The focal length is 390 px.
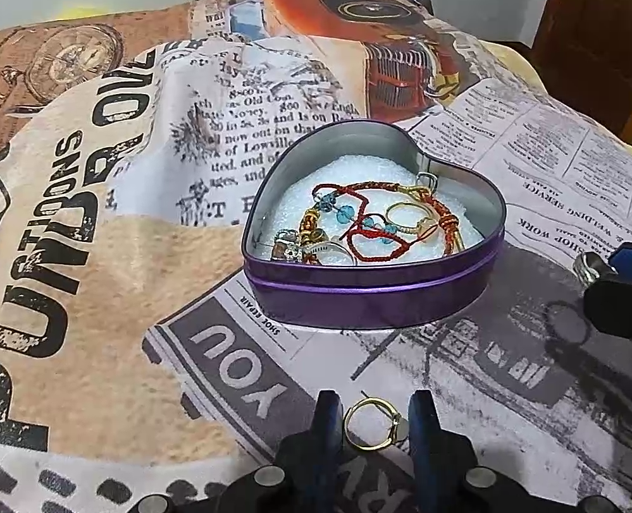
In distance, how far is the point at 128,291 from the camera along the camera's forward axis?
0.487 feet

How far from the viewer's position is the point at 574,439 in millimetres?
98

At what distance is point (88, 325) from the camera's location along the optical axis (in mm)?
127

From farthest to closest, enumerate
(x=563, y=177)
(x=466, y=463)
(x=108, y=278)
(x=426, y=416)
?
1. (x=563, y=177)
2. (x=108, y=278)
3. (x=426, y=416)
4. (x=466, y=463)

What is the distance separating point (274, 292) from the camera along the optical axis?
0.445 ft

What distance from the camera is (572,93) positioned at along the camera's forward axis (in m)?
1.520

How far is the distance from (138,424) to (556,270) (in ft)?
0.571

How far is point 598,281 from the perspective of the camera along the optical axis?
89mm

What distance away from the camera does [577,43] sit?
136.6cm

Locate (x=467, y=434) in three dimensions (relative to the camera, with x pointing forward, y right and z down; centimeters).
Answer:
(10.8, 4.8, 5.7)

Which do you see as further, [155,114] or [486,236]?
[155,114]

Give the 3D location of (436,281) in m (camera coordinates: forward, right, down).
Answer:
(0.126, 0.040, 0.008)

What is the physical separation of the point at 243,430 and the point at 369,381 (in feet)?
0.152

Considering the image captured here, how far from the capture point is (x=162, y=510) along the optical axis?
0.206ft

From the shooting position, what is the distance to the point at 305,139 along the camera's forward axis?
176 mm

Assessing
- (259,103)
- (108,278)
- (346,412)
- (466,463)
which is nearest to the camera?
(466,463)

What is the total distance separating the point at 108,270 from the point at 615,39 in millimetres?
1978

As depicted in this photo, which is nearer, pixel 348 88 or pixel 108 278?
pixel 108 278

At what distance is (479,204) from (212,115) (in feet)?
0.531

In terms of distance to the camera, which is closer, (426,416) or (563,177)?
(426,416)

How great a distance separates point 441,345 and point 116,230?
0.146 m

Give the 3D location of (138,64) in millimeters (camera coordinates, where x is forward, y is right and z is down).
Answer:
(251, -140, -149)

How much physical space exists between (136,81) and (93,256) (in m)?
0.156
